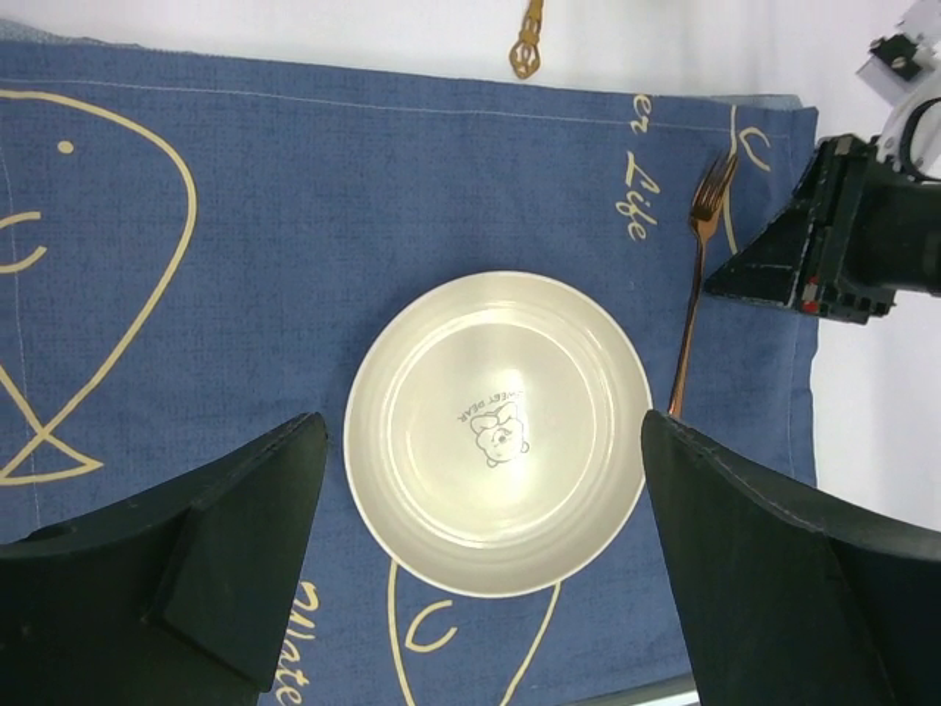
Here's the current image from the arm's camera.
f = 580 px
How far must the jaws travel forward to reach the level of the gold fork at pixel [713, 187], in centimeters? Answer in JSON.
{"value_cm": 27.4}

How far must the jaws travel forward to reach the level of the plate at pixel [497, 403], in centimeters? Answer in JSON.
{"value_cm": 13.2}

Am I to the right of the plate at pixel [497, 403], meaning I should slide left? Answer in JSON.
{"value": false}

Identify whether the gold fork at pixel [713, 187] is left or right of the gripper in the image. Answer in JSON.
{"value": "right"}

